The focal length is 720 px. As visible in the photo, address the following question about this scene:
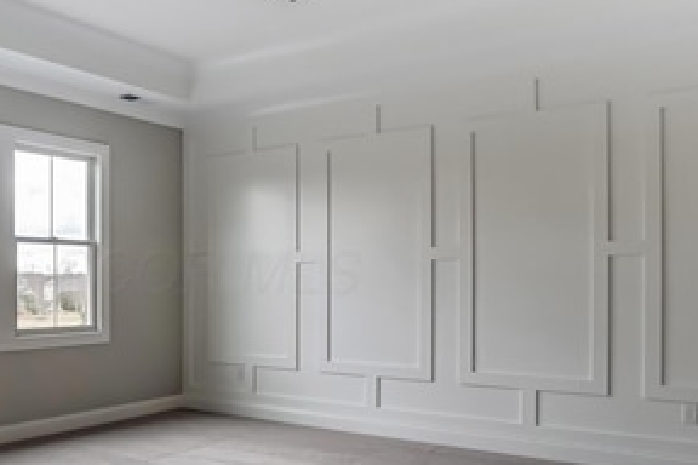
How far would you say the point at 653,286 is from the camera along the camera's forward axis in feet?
16.1

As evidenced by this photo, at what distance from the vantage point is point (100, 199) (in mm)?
5887

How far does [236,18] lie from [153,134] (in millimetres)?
1832

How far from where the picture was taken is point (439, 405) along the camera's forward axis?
550 centimetres

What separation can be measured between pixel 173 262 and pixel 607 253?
3635mm

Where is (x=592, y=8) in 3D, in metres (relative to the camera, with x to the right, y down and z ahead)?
(1.43, -1.36, 4.90)

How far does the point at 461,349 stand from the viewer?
215 inches

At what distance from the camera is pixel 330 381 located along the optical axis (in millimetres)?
5941

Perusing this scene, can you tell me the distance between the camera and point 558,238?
5223 mm

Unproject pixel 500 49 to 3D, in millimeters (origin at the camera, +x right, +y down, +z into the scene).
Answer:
(971, -1234, 5297)

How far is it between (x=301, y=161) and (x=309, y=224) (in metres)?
0.54

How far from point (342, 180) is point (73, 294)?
2.42m

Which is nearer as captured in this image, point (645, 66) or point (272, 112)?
point (645, 66)

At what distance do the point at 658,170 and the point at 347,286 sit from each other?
7.45ft

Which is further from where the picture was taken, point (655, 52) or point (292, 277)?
point (292, 277)

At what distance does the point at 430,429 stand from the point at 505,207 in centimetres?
171

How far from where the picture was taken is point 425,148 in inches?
224

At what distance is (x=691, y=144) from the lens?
4915 millimetres

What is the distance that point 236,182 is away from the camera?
6.49 m

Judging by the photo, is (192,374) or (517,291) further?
(192,374)

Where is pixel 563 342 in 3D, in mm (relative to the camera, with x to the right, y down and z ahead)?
(1372, 751, 5158)
